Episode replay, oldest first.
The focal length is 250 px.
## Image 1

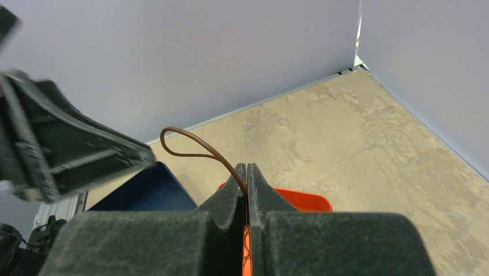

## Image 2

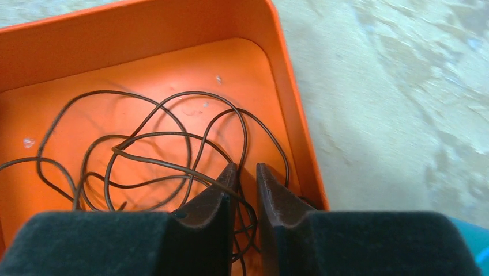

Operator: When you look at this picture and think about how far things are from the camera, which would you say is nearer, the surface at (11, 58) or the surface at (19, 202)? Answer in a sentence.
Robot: In the comparison between the surface at (11, 58) and the surface at (19, 202), the closer to the camera is the surface at (11, 58).
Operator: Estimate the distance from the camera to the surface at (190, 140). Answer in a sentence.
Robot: Along the camera's viewing axis, the surface at (190, 140) is 6.1 inches out.
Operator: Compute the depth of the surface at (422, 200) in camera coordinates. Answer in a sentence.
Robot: The z-distance from the camera to the surface at (422, 200) is 6.1 inches.
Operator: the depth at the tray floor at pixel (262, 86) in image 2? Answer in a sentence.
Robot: In camera coordinates, the tray floor at pixel (262, 86) in image 2 has a depth of 6.2 inches.
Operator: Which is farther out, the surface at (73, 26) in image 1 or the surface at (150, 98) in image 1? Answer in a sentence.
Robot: For the surface at (73, 26) in image 1 versus the surface at (150, 98) in image 1, the deeper object is the surface at (150, 98) in image 1.
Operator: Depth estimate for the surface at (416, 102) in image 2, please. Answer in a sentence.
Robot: From the lens, the surface at (416, 102) in image 2 is about 6.2 inches away.
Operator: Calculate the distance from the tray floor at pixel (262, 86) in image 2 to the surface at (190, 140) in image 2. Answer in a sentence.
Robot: The tray floor at pixel (262, 86) in image 2 and the surface at (190, 140) in image 2 sit about 2.2 inches from each other.
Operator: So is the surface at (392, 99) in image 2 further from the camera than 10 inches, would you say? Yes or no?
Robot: No
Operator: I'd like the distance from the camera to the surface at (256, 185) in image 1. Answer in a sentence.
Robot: Looking through the camera, the surface at (256, 185) in image 1 is about 4.1 inches away.
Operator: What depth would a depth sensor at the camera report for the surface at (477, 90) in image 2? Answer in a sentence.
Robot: The range from the camera to the surface at (477, 90) in image 2 is 6.2 inches.
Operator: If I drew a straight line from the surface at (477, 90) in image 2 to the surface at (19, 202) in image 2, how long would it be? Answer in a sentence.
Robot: Measured point to point, the surface at (477, 90) in image 2 and the surface at (19, 202) in image 2 are 11.7 inches apart.
